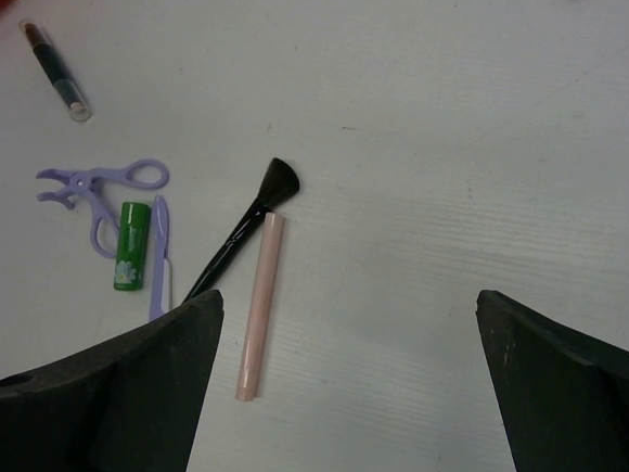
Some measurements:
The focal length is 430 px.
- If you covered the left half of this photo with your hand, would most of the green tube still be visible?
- no
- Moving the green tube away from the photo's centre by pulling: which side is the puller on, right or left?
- left
